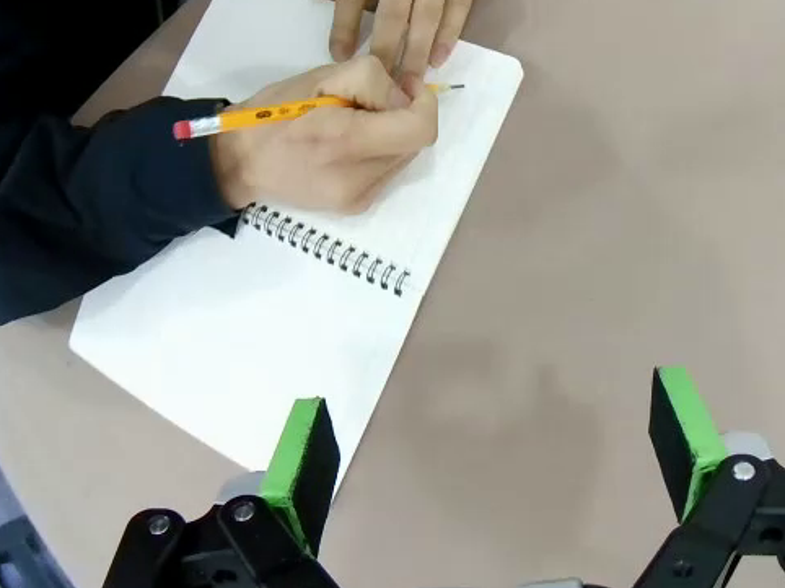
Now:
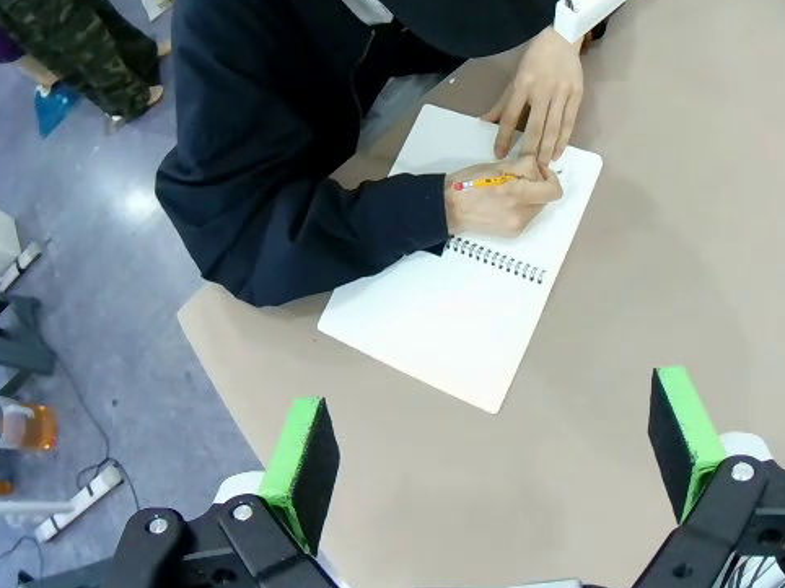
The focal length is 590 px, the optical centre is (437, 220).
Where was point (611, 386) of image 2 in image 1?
[522, 481]
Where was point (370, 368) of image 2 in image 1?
[140, 418]
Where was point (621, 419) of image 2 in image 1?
[537, 532]
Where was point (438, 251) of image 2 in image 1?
[230, 229]
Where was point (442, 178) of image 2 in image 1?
[214, 106]
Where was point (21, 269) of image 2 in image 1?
out of view
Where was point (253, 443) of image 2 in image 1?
[22, 500]
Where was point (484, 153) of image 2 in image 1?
[314, 56]
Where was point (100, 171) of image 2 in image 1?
out of view
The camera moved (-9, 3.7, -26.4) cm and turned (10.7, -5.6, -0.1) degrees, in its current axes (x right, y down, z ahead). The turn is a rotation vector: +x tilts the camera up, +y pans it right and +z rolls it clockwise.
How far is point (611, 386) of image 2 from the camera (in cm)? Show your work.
Same point in image 1: (522, 481)
Lens distortion: too large to triangulate
Estimated depth ~ 52.1 cm
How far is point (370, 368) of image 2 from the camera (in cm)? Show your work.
Same point in image 1: (140, 418)
Lens distortion: too large to triangulate
Estimated depth ~ 58.1 cm
